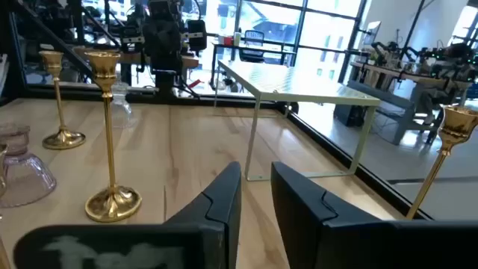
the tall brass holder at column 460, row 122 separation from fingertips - 22.3 cm
